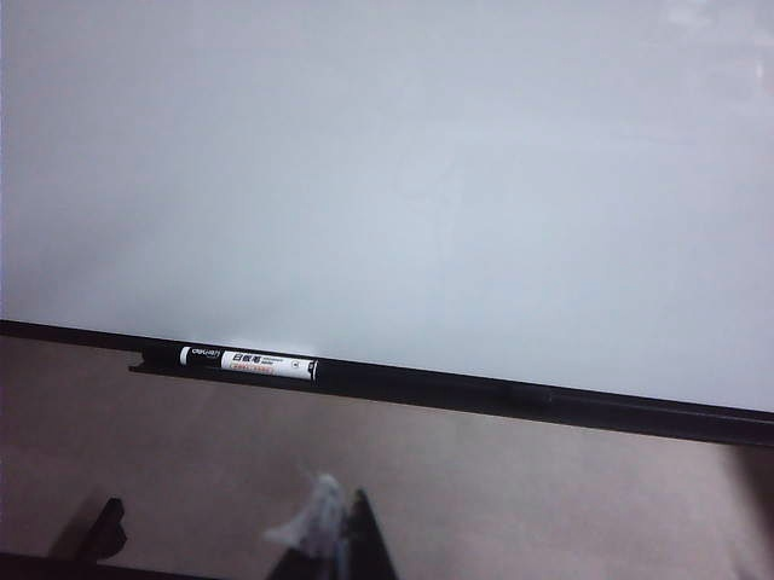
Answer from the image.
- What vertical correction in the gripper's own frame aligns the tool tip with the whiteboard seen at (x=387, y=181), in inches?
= down 1.4
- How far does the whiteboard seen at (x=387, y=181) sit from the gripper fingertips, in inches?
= 11.7
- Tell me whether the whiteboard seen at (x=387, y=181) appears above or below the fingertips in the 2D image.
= above
